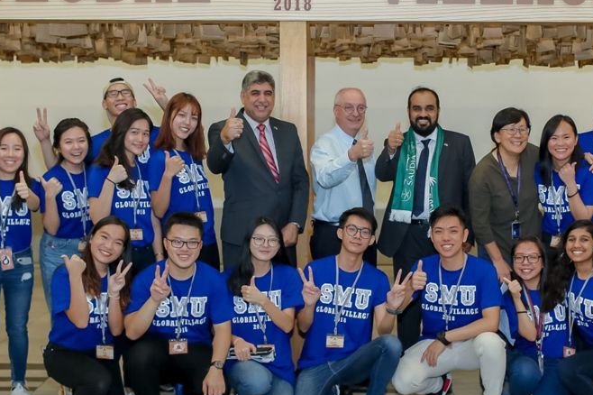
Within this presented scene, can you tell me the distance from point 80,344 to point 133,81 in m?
6.61

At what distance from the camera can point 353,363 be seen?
4096mm

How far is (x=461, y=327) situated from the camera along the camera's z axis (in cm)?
412

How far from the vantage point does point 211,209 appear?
4855 millimetres

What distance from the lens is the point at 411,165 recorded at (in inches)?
189

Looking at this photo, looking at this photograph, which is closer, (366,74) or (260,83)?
(260,83)

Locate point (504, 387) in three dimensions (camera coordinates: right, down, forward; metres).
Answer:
(1.22, 1.11, 4.73)

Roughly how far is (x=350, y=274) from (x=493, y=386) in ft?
2.97

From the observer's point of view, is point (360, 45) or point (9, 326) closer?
point (9, 326)

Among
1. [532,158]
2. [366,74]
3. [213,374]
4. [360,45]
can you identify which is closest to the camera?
[213,374]

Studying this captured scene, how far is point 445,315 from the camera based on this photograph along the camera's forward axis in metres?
4.19

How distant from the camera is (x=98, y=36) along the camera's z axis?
6379mm

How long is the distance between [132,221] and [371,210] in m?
1.37

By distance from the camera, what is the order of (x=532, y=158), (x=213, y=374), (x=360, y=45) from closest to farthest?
(x=213, y=374), (x=532, y=158), (x=360, y=45)

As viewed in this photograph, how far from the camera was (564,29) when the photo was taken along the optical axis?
5486 mm

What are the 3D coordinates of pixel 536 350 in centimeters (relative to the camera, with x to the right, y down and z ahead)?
(124, 79, 416)

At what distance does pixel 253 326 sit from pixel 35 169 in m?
6.89

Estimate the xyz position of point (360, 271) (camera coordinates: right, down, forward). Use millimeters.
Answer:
(327, 383, 4197)

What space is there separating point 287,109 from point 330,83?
539cm

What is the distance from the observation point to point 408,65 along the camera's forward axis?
33.0 ft

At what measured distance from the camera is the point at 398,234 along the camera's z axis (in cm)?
478

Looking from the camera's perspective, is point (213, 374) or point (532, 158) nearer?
point (213, 374)

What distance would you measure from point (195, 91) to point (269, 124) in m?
5.60
